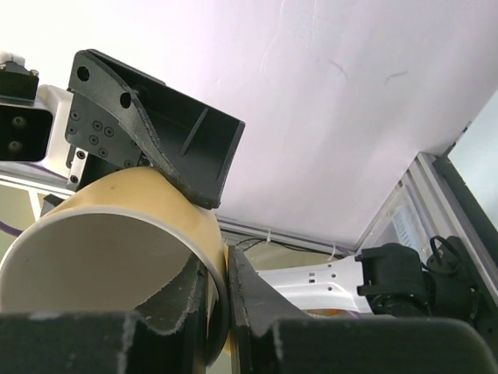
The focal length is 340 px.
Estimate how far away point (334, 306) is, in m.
0.450
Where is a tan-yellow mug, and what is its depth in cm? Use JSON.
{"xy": [119, 238], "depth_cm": 18.1}
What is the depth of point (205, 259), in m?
0.114
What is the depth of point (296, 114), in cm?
63.9
